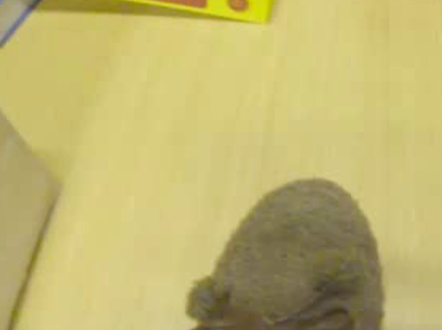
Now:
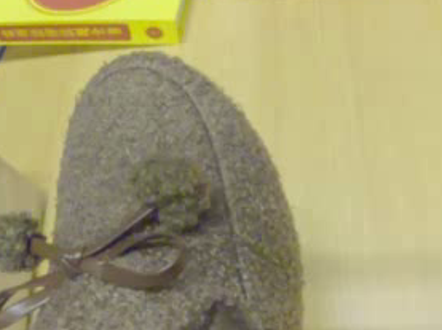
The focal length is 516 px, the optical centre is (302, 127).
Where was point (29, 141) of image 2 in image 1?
[51, 113]
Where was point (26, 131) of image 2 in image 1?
[49, 100]
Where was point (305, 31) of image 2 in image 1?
[423, 34]
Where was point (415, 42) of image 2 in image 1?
out of view
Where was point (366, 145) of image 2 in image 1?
out of view
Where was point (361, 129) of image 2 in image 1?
out of view
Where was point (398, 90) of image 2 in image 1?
out of view
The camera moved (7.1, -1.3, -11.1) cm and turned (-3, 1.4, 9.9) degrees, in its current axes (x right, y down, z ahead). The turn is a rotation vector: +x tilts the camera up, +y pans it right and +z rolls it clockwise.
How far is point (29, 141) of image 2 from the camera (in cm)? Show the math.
Same point in image 1: (51, 113)
Lens distortion: too large to triangulate
Depth ≈ 45.1 cm
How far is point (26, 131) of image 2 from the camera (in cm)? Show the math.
Same point in image 1: (49, 100)
Lens distortion: too large to triangulate
Depth ≈ 45.9 cm
